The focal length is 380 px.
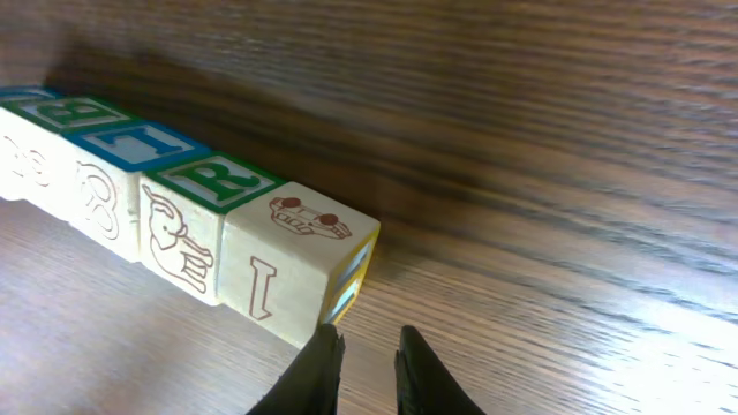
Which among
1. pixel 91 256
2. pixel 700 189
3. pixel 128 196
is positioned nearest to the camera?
pixel 700 189

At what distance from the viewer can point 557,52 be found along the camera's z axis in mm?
78

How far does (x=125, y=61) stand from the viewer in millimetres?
128

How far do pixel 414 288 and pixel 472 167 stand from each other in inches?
1.60

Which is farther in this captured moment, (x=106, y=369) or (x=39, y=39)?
(x=106, y=369)

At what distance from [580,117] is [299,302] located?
2.94 inches

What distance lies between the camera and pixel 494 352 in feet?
0.35

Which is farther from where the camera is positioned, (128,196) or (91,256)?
(91,256)

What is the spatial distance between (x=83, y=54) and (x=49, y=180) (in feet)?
0.19

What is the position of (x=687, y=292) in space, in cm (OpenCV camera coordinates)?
(7.2, 1.9, 8.3)

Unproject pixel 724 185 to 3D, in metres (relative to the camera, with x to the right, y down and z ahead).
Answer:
(0.072, -0.004, 0.074)

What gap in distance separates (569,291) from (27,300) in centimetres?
29.0

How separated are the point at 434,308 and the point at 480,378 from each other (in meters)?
0.03

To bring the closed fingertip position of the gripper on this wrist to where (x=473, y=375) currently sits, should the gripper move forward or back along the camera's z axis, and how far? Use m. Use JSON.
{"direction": "forward", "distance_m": 0.019}

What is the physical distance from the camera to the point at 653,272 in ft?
0.28

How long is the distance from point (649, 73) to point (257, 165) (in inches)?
4.05

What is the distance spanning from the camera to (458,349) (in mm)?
113

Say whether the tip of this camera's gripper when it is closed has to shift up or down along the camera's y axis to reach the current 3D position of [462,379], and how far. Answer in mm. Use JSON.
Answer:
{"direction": "down", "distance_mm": 19}

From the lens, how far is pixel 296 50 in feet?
0.33

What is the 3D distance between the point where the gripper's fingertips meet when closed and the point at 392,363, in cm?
3.6

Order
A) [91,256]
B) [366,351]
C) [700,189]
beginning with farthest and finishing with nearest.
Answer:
[91,256] → [366,351] → [700,189]

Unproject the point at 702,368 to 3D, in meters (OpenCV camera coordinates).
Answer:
(0.079, 0.038, 0.087)

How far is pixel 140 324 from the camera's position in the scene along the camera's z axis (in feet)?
0.59

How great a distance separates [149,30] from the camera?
0.12m

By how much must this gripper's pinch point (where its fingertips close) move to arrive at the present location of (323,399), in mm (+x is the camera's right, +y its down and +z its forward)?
(-8, 3, -22)

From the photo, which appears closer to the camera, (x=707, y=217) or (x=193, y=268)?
(x=707, y=217)

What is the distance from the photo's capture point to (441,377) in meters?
0.07
